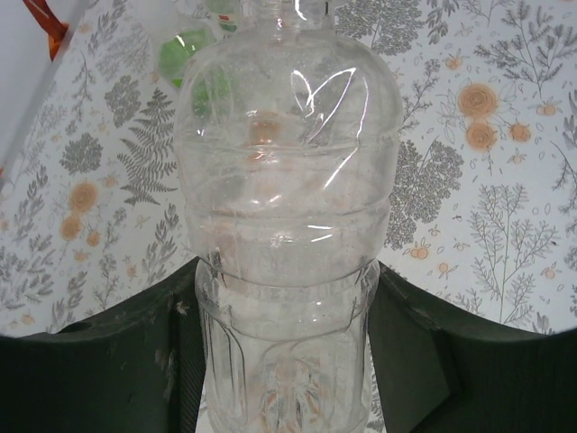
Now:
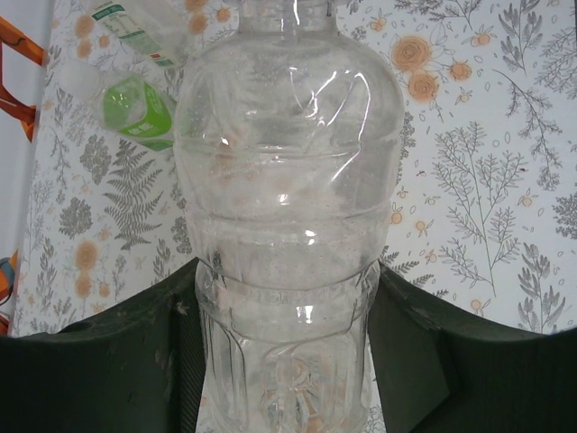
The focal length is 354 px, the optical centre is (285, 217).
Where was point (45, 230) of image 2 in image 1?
[43, 157]
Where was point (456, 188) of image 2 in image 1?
[487, 241]
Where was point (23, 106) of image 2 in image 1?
[56, 21]
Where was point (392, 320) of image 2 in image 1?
on the gripper
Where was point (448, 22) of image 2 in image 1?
[521, 83]
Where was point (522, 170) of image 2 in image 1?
[553, 243]
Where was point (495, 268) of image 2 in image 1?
hidden
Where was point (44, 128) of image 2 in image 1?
[74, 51]
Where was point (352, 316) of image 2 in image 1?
moved
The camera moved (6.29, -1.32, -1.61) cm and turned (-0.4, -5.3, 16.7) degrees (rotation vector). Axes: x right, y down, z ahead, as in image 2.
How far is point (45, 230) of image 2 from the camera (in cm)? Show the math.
Match in image 1: (43, 157)
Lens distortion: small
Corrected for the turn = (43, 157) rotated by (0.4, 5.3, -16.7) degrees = (81, 221)
Shift in x = 81 - 45 = 36 px
Pixels from centre = 81 - 285 = -204 px
Depth = (focal length * move right - pixels from centre * move ahead) / shift = (354 * 6.29 - (-204) * (-1.61)) / 36 = (2226.66 - 328.44) / 36 = 1898.22 / 36 = 52.7 cm
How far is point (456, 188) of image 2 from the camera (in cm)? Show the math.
Match in image 1: (487, 241)
Lens distortion: small
Corrected for the turn = (487, 241) rotated by (0.4, 5.3, -16.7) degrees = (530, 172)
Shift in x = 530 - 456 = 74 px
Pixels from centre = 530 - 285 = 245 px
Depth = (focal length * move right - pixels from centre * move ahead) / shift = (354 * 6.29 - 245 * (-1.61)) / 74 = (2226.66 - (-394.45)) / 74 = 2621.11 / 74 = 35.4 cm
